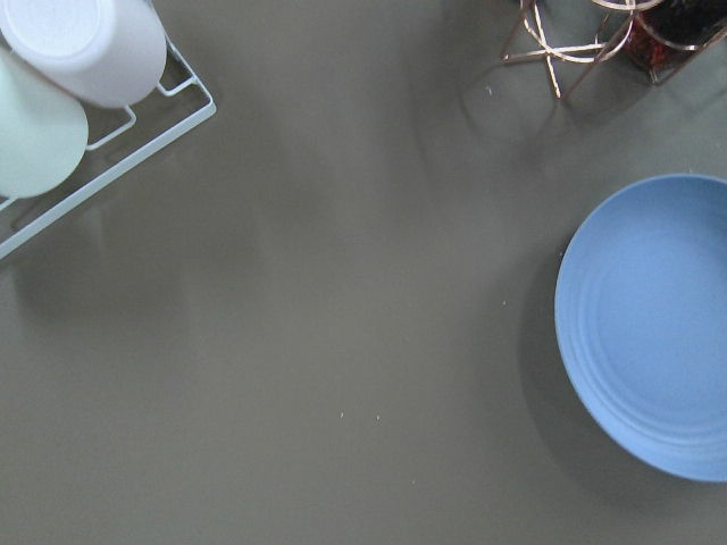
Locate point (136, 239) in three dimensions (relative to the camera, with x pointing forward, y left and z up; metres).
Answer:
(0.403, 0.173, 0.028)

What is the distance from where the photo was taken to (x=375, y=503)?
0.380m

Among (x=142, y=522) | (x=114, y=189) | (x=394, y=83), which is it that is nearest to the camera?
(x=142, y=522)

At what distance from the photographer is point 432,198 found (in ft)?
1.390

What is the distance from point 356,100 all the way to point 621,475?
35.7 centimetres

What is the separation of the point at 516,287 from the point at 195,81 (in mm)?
301

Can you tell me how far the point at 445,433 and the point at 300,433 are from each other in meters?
0.107

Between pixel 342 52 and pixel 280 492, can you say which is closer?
pixel 280 492

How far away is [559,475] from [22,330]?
410mm

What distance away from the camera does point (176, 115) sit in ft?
1.383

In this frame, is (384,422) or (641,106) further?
(641,106)

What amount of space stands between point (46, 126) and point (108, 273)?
13.1cm

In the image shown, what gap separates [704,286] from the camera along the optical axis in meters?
0.425

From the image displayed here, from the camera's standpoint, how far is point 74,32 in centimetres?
26.3

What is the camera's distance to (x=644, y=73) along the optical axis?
456mm

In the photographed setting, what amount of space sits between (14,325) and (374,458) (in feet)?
0.923

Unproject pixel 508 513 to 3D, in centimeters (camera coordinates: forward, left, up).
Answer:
(38.4, -10.5, -17.3)

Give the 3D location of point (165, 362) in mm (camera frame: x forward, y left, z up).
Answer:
(389, 146, -64)

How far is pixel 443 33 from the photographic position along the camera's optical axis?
45.0 centimetres

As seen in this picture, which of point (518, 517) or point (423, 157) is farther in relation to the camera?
point (423, 157)

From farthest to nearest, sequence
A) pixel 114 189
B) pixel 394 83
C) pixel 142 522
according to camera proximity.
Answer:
pixel 394 83 → pixel 114 189 → pixel 142 522

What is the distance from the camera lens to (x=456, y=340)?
405 mm

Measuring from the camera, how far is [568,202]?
0.432 meters
